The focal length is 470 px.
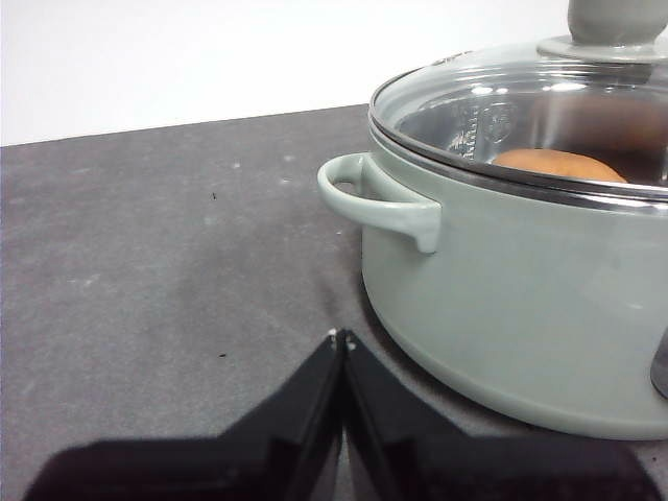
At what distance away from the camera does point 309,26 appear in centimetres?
72.1

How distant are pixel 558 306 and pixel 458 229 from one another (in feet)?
0.163

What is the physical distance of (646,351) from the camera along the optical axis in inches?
7.30

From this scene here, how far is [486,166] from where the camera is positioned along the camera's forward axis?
0.184 m

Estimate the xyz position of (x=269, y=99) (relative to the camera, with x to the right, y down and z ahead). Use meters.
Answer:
(-0.116, -0.243, 0.761)

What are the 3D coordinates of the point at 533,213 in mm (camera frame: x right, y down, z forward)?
(71, -14, 176)

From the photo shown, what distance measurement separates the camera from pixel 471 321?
0.218 metres

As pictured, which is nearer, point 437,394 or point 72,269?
point 437,394

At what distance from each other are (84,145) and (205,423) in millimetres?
553

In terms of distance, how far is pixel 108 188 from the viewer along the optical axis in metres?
0.539

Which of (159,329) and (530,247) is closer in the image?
(530,247)

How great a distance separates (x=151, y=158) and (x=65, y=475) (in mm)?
622

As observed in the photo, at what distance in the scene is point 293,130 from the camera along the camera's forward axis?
68.9 centimetres

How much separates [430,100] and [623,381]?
20.3 cm

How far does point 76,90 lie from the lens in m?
0.677

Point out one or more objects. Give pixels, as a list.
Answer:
- potato (558, 166)

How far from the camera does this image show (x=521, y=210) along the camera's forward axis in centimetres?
17.9

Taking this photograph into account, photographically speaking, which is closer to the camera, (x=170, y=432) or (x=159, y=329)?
(x=170, y=432)
